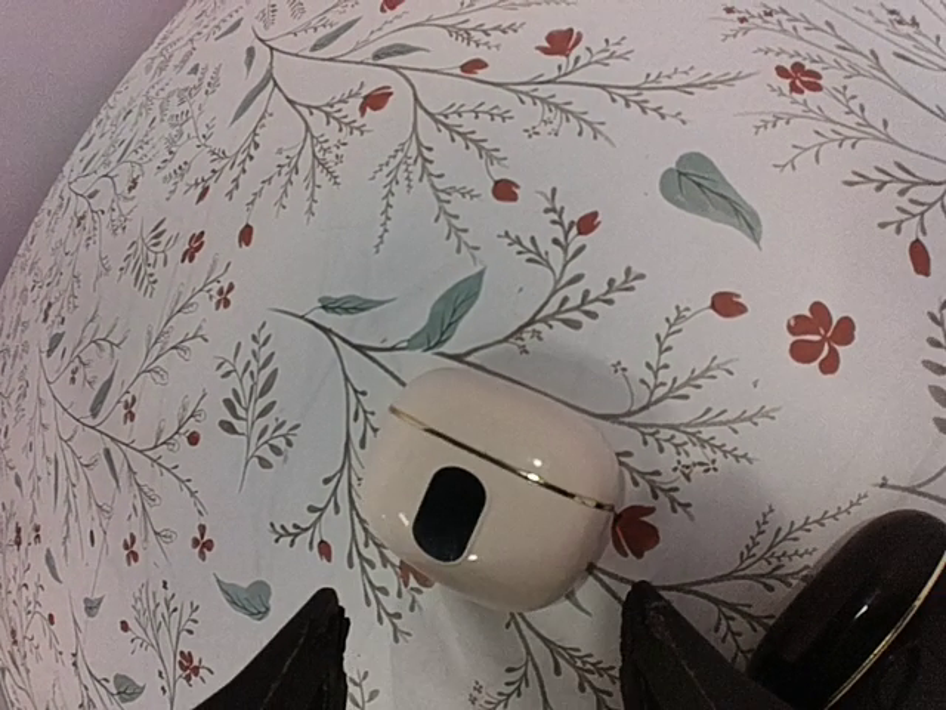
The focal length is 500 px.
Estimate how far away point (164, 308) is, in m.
0.20
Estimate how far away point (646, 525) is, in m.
0.10
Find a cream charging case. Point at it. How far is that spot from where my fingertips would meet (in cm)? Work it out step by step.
Where the fingertips would meet: at (481, 609), depth ≈ 9.3 cm
Cream charging case: at (491, 488), depth ≈ 9.2 cm
Ahead = object depth − fingertip depth = 9.2 − 9.3 = -0.1 cm
Right of the fingertips ≈ 0.2 cm
Down from the fingertips ≈ -2.7 cm
Straight-line distance = √(ahead² + right² + down²) = √((-0.1)² + 0.2² + (-2.7)²) = 2.7 cm
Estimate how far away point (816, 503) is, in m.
0.09
